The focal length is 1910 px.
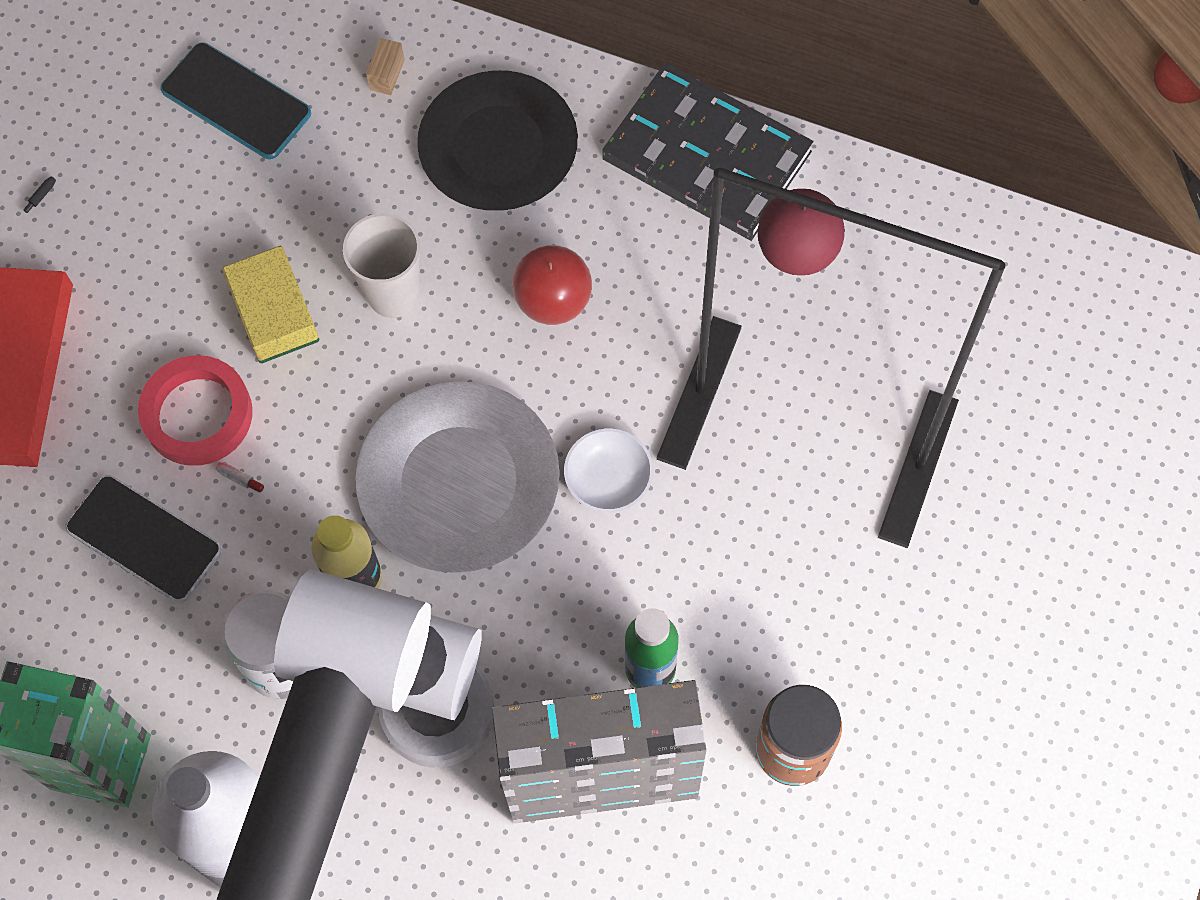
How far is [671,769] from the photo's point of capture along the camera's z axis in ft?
5.24

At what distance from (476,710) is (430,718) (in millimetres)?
82

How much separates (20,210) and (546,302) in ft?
1.85

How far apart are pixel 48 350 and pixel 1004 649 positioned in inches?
37.86

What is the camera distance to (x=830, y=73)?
278.0cm

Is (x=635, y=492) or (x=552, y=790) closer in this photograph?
(x=552, y=790)

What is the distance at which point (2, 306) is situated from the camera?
6.191ft

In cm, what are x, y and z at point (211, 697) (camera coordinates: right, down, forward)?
(-36.0, 22.9, 177.4)

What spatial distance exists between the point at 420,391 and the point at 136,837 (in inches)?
19.40

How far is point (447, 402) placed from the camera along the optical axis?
186.3 cm

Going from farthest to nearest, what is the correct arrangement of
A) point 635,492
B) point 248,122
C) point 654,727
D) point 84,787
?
point 248,122 → point 635,492 → point 84,787 → point 654,727

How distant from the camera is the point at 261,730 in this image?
1.76 meters

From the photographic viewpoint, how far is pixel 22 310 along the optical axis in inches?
74.22

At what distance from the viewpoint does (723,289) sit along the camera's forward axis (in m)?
1.92

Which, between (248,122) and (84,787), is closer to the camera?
(84,787)

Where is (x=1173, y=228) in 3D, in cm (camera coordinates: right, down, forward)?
(80.1, -31.0, 267.5)

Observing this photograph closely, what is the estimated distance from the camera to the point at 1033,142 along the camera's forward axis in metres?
2.73
